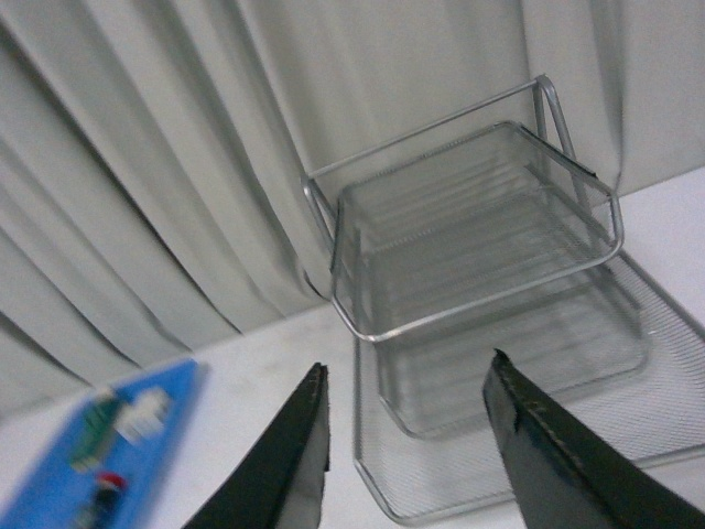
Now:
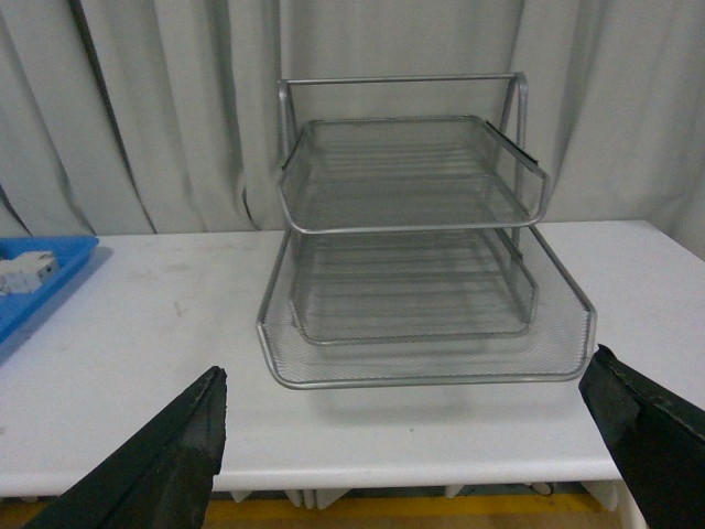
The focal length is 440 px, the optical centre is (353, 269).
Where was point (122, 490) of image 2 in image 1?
on the gripper
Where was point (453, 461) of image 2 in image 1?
out of view
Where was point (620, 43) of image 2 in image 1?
out of view
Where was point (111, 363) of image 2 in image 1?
hidden
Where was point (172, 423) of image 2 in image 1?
on the gripper
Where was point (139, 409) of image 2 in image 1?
out of view
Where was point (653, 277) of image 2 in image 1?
out of view
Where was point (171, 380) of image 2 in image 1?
hidden
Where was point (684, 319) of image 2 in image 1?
out of view
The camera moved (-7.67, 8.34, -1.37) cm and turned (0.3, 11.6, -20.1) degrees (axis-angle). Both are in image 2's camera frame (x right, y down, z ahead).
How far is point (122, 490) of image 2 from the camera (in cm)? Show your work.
In image 1: it moves with the camera, so can't triangulate
Depth by eye ≈ 6.5 cm
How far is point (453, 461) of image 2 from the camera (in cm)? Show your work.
In image 1: out of view, so can't triangulate
Depth by eye ≈ 37.9 cm
